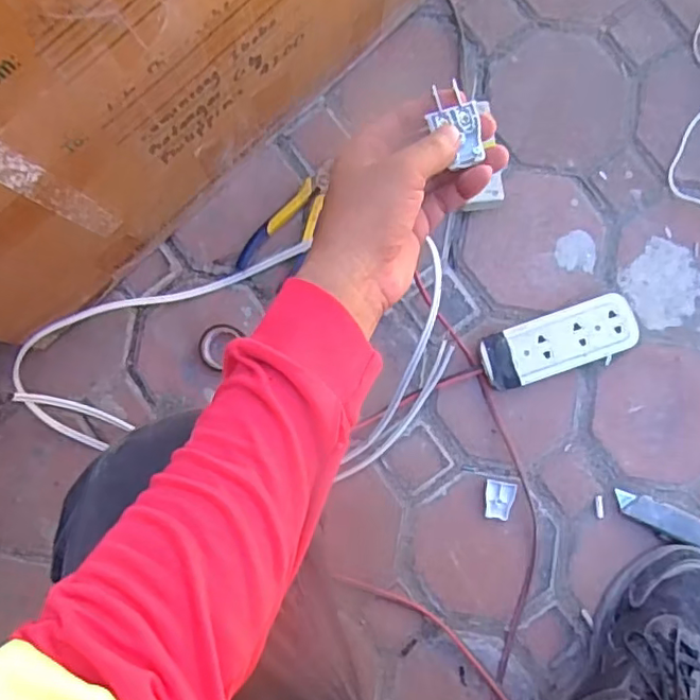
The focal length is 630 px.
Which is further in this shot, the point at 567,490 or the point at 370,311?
the point at 567,490

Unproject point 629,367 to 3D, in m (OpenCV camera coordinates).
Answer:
(0.292, 0.018, 0.662)

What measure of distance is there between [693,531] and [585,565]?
10.9 cm

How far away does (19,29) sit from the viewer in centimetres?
35.2

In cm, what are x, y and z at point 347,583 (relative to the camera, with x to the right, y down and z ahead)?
(-0.3, 23.9, 64.8)

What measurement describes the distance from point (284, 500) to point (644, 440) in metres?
0.487

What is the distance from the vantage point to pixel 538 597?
25.65 inches

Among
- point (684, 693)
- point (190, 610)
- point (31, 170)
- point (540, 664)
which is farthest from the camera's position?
point (540, 664)

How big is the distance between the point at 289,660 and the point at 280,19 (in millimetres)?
466

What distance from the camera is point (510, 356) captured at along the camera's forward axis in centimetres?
64.4

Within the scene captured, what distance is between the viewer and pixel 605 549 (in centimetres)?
64.5

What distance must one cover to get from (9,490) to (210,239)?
0.359 metres

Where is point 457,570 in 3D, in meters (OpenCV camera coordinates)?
(0.112, 0.228, 0.659)

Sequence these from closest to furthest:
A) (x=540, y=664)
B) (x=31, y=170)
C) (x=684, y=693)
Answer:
1. (x=31, y=170)
2. (x=684, y=693)
3. (x=540, y=664)

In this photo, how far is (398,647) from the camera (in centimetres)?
65.0

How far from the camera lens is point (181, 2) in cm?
41.9

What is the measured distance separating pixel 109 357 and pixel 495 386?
1.375 ft

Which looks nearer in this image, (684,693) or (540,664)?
(684,693)

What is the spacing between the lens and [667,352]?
2.163ft

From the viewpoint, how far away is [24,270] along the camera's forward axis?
56.2cm

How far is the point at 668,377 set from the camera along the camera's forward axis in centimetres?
66.1

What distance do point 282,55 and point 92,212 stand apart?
21.4cm

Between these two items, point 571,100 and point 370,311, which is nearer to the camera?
point 370,311
